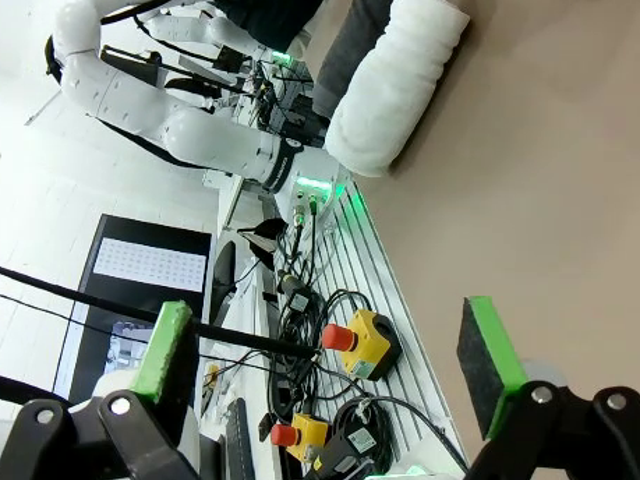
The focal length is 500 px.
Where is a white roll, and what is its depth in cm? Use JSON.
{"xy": [381, 109], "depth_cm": 51.9}
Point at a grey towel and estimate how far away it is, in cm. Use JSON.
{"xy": [361, 30], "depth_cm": 66.3}
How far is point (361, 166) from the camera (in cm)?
55.2
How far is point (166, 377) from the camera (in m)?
0.110
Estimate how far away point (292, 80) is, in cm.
222.0
